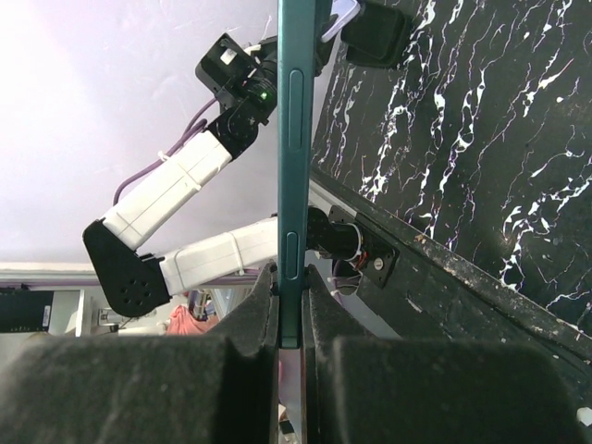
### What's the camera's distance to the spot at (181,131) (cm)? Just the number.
73.1

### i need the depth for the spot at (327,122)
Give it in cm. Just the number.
75.1

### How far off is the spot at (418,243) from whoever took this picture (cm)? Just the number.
51.6

